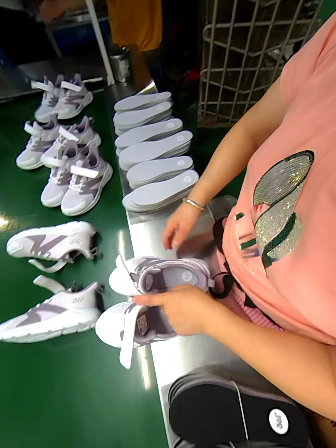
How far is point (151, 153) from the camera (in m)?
0.591
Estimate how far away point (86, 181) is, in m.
0.527
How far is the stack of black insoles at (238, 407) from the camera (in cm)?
31.6
